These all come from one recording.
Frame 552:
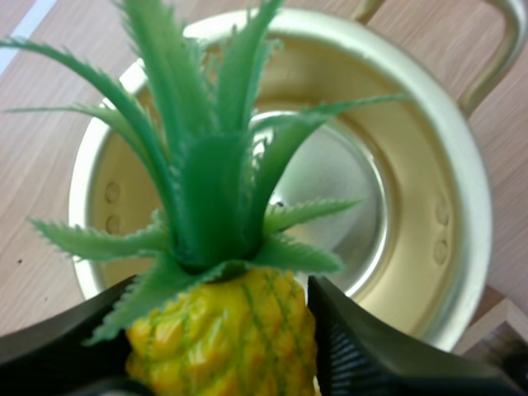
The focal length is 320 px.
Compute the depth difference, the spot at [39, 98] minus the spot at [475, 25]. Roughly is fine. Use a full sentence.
In this image, the spot at [39, 98] is behind the spot at [475, 25] by roughly 5 cm.

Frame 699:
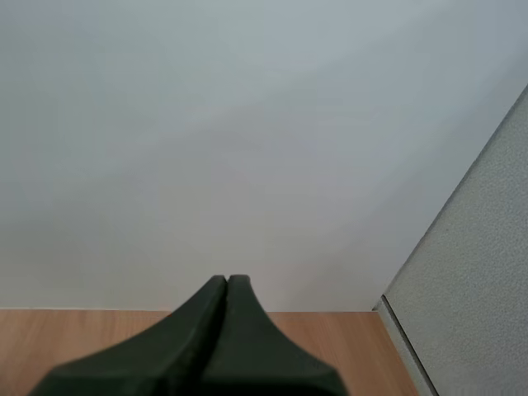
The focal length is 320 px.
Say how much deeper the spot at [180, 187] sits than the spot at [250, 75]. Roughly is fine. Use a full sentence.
Measured from the camera, the spot at [180, 187] sits behind the spot at [250, 75] by 7 cm.

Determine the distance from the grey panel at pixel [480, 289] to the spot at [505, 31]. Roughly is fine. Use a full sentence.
Measured in 3D, the distance from the grey panel at pixel [480, 289] to the spot at [505, 31] is 32 cm.

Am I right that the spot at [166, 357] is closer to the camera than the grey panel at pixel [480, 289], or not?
Yes.

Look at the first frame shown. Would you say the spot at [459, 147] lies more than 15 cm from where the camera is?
No.

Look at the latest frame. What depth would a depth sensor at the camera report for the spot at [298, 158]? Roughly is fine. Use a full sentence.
The photo places the spot at [298, 158] at a depth of 40 cm.

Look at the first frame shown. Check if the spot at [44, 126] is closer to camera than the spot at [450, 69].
No.

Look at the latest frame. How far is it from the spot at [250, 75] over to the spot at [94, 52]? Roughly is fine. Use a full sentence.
The distance of the spot at [250, 75] from the spot at [94, 52] is about 15 cm.

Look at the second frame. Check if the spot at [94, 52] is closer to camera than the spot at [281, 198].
Yes.

